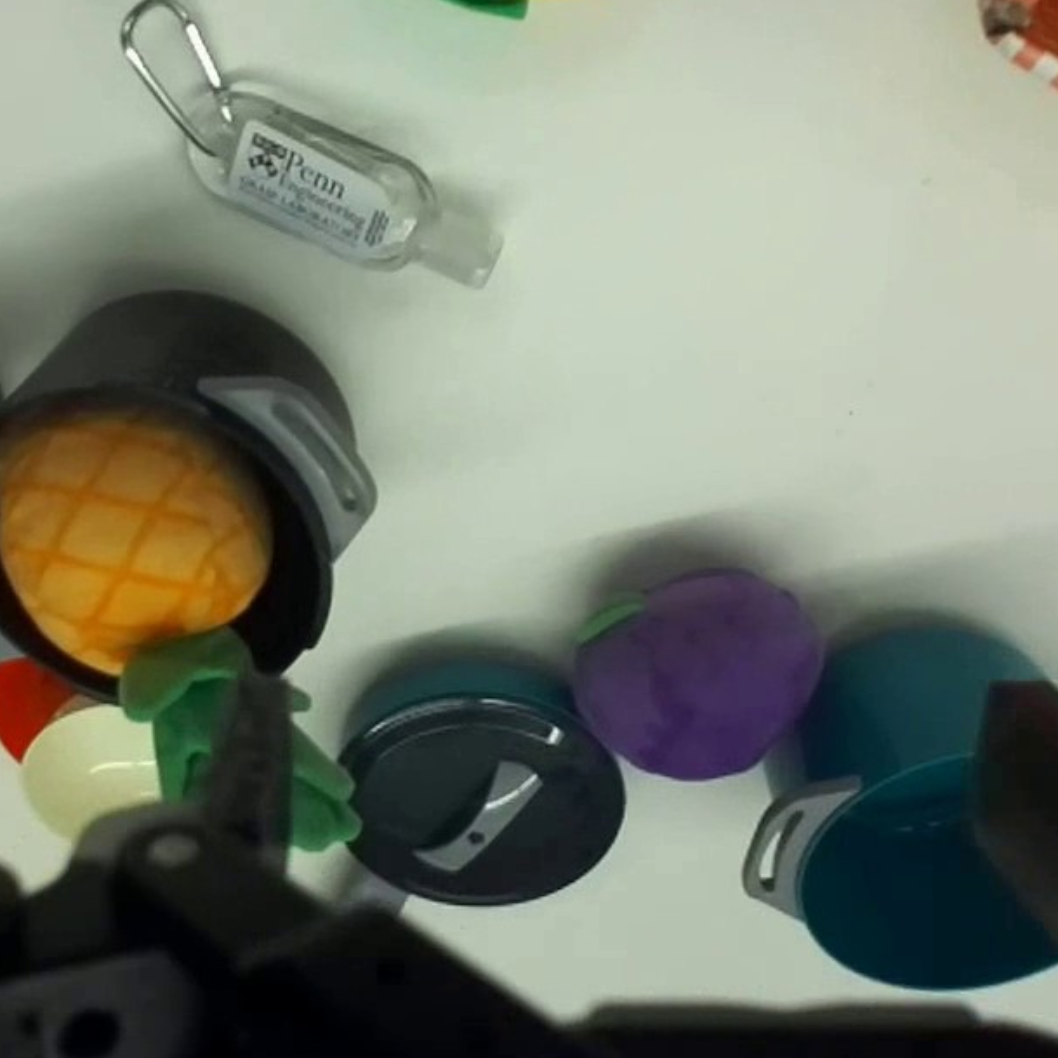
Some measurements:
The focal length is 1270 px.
[request] Determine whether the purple toy is wider than 40 millimeters.
Options: Yes | No
[reply] Yes
